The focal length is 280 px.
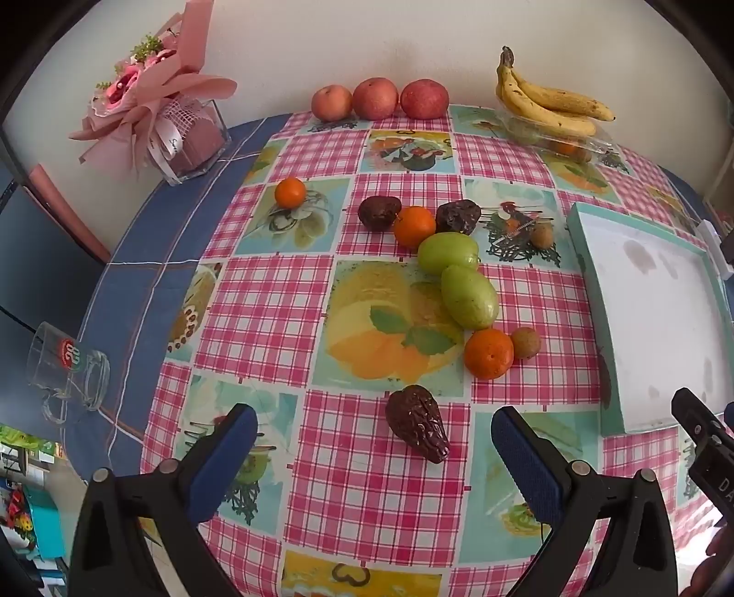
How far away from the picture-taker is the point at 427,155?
1.004 ft

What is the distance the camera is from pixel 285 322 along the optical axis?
9.30 inches

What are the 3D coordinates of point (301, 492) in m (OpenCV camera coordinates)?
(-0.051, 0.123, 0.174)

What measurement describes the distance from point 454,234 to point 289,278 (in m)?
0.15

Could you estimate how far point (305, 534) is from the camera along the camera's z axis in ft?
0.52

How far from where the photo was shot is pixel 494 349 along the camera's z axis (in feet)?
0.58

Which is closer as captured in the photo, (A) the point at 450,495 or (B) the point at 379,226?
(A) the point at 450,495

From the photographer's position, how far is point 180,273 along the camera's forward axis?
0.929ft

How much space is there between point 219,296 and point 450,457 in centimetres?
25.7

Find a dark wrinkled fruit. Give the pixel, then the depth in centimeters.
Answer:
(418, 423), 16.3 centimeters

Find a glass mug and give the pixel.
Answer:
(69,368)

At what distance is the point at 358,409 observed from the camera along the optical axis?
0.652ft

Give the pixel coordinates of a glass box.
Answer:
[218, 137]

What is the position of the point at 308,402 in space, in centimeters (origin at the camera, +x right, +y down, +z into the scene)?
(-4.8, 6.0, 20.5)

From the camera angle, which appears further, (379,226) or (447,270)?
(379,226)

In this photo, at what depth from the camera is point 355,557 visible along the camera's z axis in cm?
14.7

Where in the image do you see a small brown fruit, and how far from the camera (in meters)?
[525,343], 0.182 meters

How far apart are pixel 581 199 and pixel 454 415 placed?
307mm

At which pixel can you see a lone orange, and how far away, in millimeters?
(290, 192), 276 millimeters

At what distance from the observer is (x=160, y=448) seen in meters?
0.20

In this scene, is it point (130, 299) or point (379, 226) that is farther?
point (130, 299)

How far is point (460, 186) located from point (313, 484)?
32.1 centimetres
